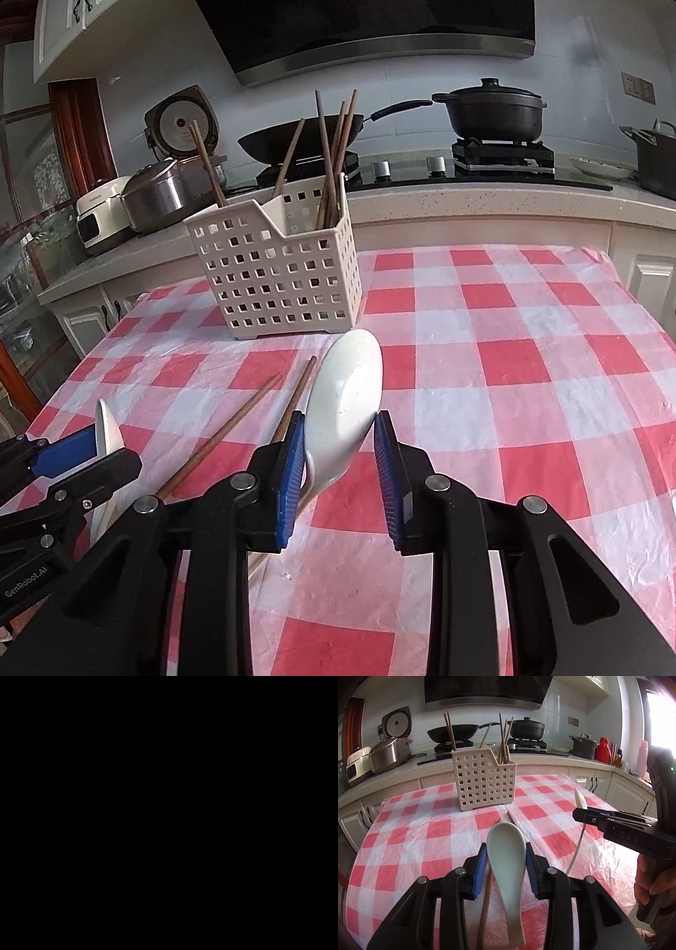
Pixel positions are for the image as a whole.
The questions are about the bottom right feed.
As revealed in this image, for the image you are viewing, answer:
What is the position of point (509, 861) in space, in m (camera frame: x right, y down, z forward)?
(0.003, 0.041, 0.111)

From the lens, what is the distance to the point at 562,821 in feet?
0.944

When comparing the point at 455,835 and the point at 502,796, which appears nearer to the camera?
the point at 455,835

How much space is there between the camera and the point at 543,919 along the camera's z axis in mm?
118

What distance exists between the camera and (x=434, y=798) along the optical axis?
373mm

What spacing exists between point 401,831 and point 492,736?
979mm

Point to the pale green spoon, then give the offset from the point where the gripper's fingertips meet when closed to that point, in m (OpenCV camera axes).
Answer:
(507, 856), offset (0.001, 0.003, -0.018)

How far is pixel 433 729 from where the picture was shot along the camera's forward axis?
18.58 inches

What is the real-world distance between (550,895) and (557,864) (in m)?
0.146

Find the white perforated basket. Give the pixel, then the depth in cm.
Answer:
(484, 781), 28.6 cm

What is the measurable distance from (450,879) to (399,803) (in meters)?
0.461

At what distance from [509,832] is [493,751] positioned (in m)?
0.280

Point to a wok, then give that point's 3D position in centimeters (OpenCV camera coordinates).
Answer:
(464, 732), at (-21.6, -41.9, 54.8)

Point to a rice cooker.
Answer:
(391,752)

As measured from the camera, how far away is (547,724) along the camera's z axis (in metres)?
0.990

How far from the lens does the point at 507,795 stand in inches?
12.99

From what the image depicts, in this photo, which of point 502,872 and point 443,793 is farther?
point 443,793

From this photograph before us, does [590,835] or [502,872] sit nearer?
[502,872]

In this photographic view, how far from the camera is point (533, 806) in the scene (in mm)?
340

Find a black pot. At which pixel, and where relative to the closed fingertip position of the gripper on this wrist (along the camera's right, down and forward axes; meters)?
[527, 729], offset (0.119, -0.530, 0.507)

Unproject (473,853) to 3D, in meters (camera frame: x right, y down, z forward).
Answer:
(-0.056, 0.064, 0.209)

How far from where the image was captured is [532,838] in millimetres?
241
